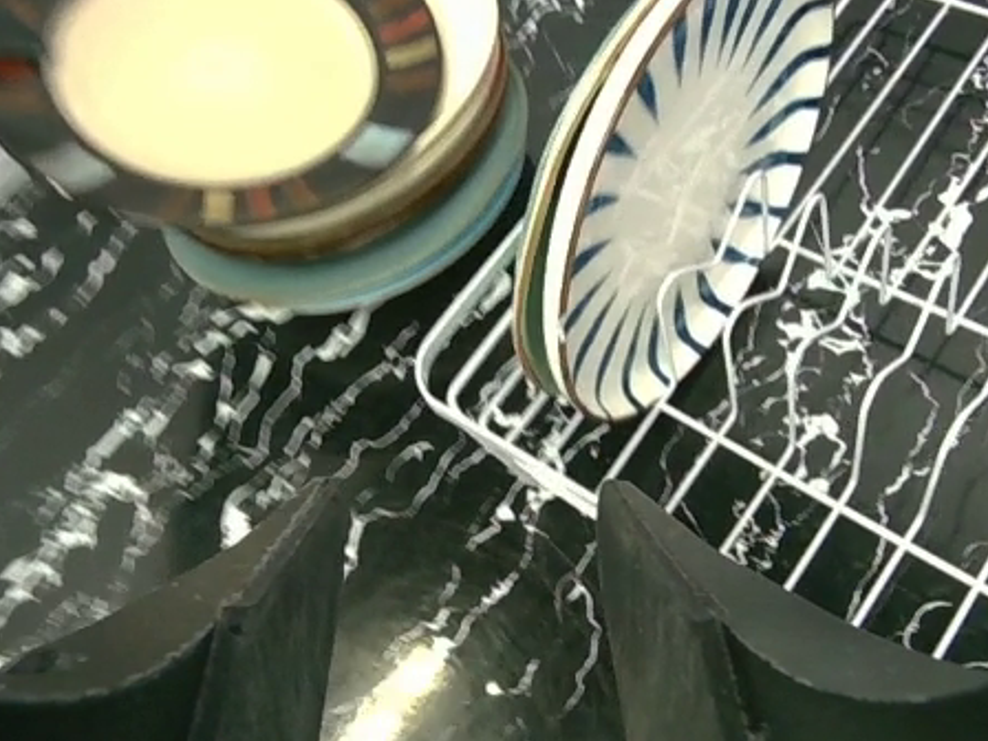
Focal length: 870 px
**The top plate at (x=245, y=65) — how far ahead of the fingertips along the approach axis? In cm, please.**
33.8

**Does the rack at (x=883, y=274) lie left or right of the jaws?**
right

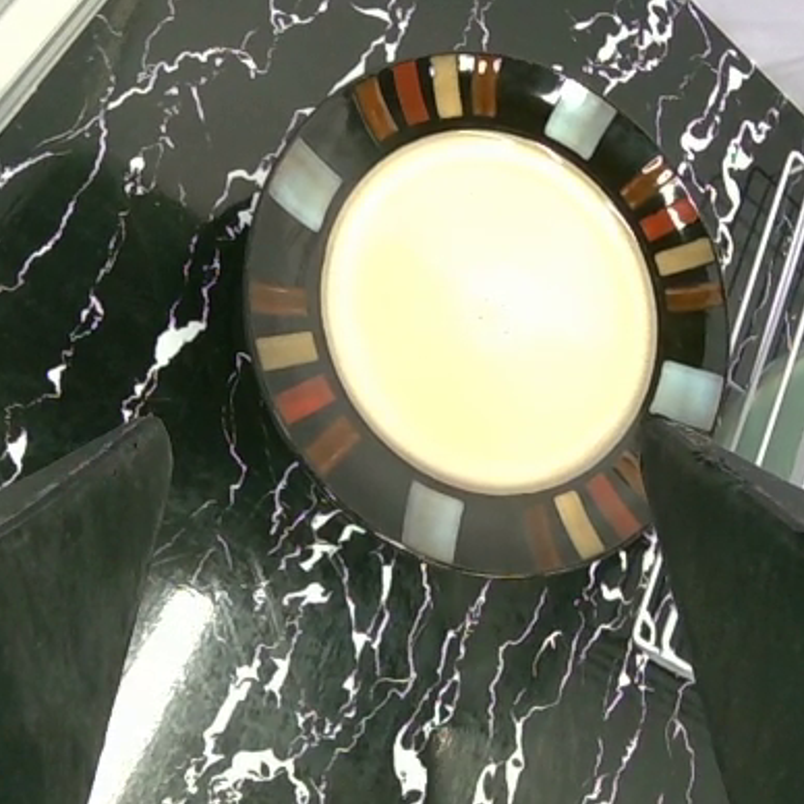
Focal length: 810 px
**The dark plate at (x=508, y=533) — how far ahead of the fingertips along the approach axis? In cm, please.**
6.7

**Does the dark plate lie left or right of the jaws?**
right

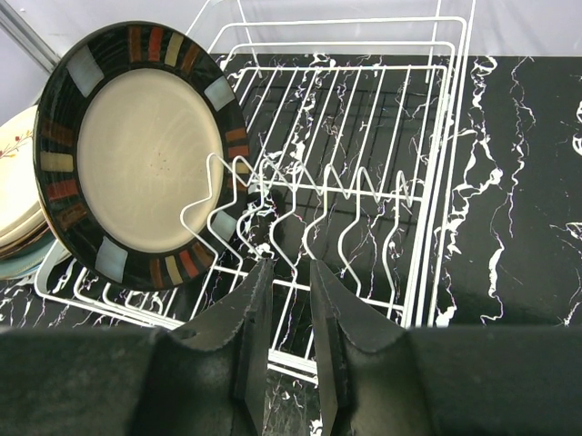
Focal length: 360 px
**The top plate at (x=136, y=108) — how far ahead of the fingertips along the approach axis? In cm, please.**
17.7

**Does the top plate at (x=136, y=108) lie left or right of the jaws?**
left

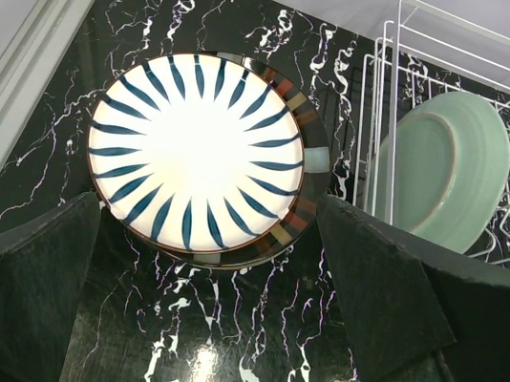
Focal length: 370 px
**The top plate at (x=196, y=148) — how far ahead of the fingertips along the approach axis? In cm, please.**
15.3

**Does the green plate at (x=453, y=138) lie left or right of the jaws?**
right

